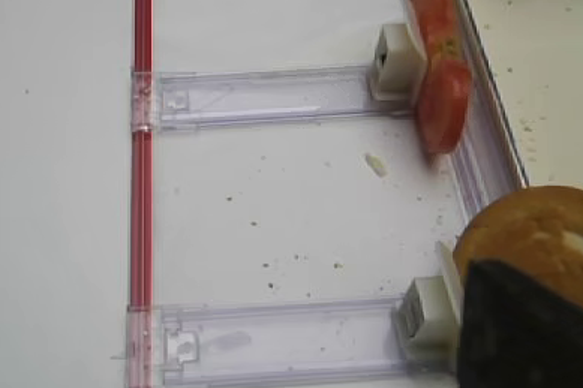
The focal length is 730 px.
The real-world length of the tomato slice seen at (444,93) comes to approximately 0.045 meters.
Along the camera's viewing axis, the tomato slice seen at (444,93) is 0.351 meters out.
